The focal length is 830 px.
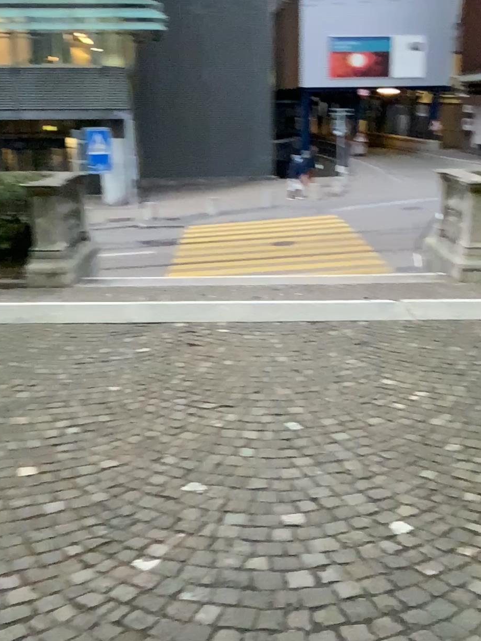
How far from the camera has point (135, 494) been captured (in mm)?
3383

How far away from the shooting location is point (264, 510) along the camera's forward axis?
3229mm

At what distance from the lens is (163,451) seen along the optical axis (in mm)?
3816

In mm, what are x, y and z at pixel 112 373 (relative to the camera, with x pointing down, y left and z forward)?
(318, 763, 4962)

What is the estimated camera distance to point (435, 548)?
291 cm

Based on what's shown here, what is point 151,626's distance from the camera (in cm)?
249

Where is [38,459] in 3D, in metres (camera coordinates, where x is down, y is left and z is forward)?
(0.63, 0.91, 3.76)

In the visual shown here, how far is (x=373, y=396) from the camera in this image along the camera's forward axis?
4.52 metres

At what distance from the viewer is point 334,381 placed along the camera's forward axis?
4.78m

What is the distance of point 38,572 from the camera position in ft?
9.22

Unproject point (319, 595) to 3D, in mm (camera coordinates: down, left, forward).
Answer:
(886, -253, 2640)

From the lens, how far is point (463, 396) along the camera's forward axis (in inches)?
177
